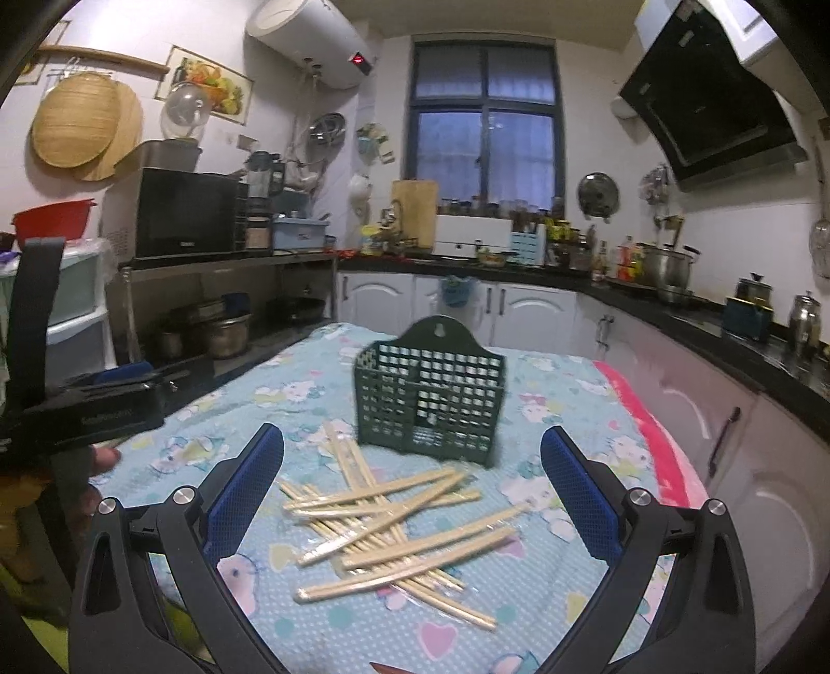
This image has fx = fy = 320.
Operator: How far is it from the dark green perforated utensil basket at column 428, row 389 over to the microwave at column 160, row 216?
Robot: 86.1 cm
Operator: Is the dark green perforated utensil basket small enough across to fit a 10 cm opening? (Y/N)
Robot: N
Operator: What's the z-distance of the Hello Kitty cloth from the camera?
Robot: 19.4 cm
